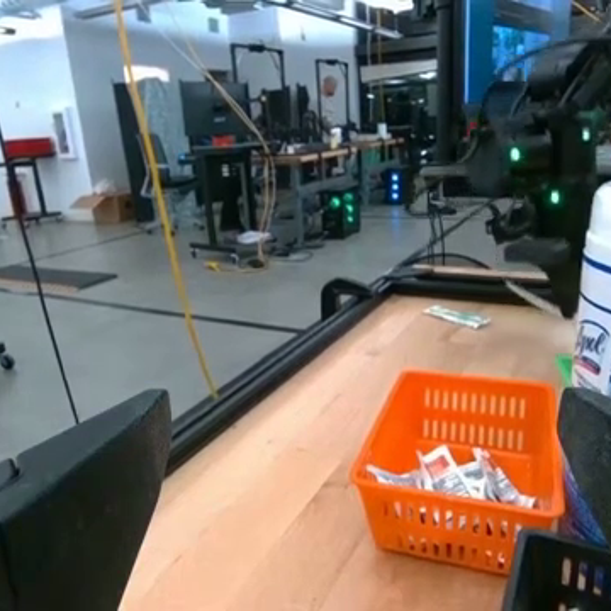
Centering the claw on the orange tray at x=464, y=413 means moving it 0.101 metres right and 0.153 metres down.
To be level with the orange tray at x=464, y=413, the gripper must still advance 0.258 metres.
